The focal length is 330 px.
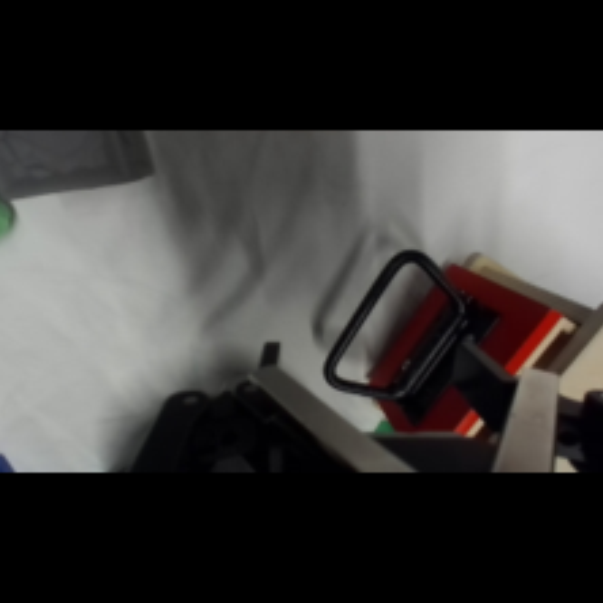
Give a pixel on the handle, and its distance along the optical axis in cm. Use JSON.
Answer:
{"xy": [395, 327], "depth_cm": 26.4}

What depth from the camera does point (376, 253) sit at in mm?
240

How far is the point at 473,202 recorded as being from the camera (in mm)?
241

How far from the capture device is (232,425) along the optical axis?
0.099 metres

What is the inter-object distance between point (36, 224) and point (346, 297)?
0.200 meters

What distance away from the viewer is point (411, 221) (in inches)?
9.31

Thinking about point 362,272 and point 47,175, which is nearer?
point 47,175

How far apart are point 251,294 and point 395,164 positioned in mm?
131

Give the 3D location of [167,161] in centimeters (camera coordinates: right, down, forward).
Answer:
(-7.9, -8.2, 19.3)

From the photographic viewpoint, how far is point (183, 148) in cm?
19.3

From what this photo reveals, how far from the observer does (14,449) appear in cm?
23.9

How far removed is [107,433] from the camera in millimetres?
249

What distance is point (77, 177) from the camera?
14.5 cm

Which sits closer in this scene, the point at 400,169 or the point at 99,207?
the point at 99,207

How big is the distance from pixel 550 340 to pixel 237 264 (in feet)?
0.625

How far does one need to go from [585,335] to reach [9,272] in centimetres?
32.7

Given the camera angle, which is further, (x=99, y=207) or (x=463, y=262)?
(x=463, y=262)

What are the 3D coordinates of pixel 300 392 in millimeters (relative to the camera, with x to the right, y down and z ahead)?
(0, 27, 97)
